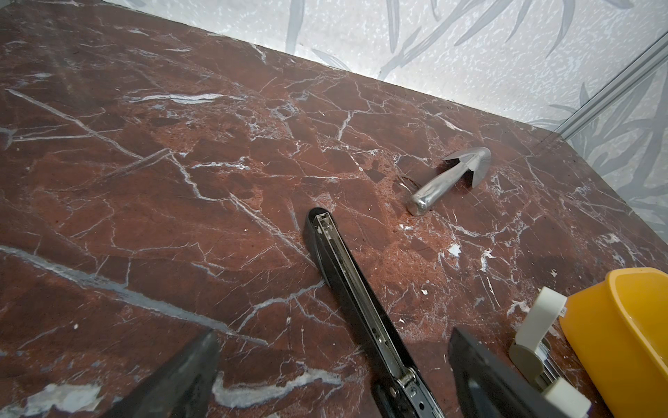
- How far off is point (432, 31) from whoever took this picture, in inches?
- approx. 18.7 inches
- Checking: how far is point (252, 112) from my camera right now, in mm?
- approx. 312 millimeters
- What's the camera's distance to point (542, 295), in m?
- approx. 0.193 meters
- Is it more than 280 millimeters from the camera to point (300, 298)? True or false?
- false
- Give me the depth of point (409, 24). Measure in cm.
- approx. 46.1 centimeters
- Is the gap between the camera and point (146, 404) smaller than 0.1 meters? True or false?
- true
